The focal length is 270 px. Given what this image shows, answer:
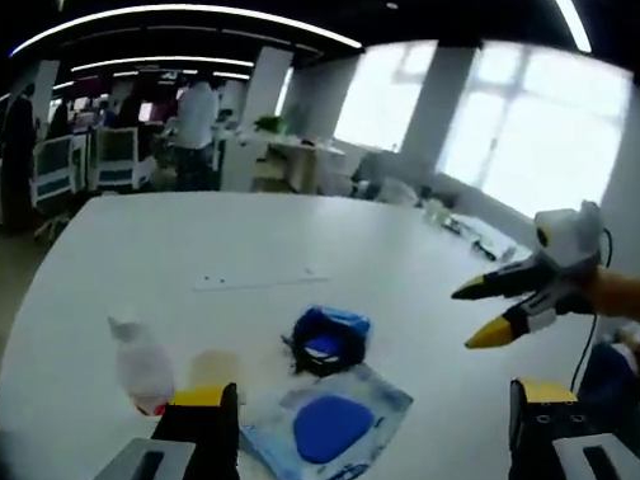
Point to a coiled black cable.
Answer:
(325,337)

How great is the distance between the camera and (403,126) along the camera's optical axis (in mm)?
3112

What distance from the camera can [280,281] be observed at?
21.81 inches

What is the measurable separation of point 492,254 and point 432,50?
121.37 inches

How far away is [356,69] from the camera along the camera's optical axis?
12.923ft

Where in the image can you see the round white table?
[122,239]

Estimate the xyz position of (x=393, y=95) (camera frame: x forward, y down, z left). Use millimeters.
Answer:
(3254, -2018, -914)

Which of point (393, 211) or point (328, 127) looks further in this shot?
point (328, 127)

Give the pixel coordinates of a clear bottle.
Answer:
(142,365)

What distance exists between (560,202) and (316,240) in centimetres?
213.0

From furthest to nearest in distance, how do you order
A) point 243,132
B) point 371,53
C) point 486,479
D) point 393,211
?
1. point 371,53
2. point 243,132
3. point 393,211
4. point 486,479

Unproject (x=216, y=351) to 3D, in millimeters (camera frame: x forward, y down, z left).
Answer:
(266, 117, 119)

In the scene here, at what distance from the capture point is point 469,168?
7.687ft

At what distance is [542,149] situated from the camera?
1.663 m

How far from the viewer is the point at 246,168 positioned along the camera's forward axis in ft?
9.901

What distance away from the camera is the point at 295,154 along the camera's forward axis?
375.5 centimetres

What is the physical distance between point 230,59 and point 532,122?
5.551 meters

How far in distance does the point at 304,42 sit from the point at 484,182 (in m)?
4.278

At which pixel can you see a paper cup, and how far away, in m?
(213, 372), 0.245 m

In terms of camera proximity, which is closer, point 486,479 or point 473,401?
point 486,479

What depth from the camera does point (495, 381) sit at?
37.4 cm
